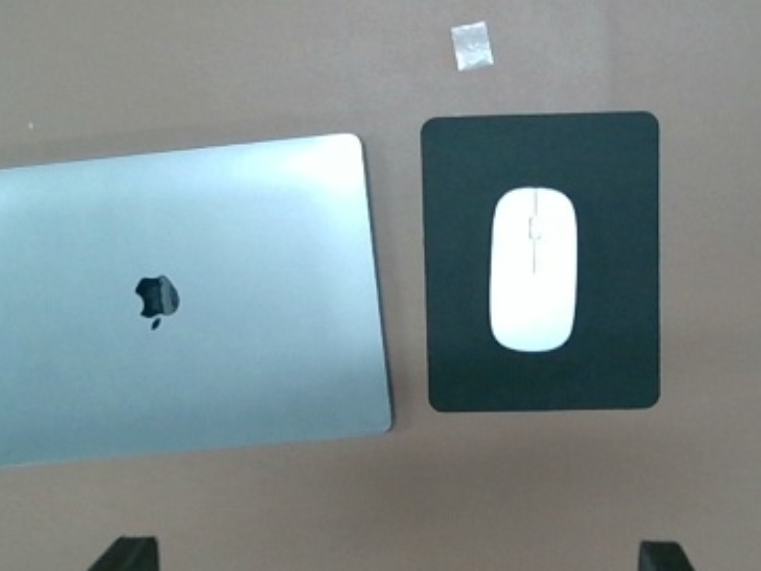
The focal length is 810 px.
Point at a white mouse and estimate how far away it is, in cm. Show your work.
Pixel: (532, 295)
Edges: (533, 187), (533, 352)
Size in the image = 352 - 187 = 165 px
Physical size ≈ 11.3 cm
Depth = focal length × physical size / size in the image = 810 × 11.3 / 165 = 55.5 cm
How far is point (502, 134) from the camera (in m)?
0.555
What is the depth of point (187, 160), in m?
0.551
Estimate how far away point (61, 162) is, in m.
0.561
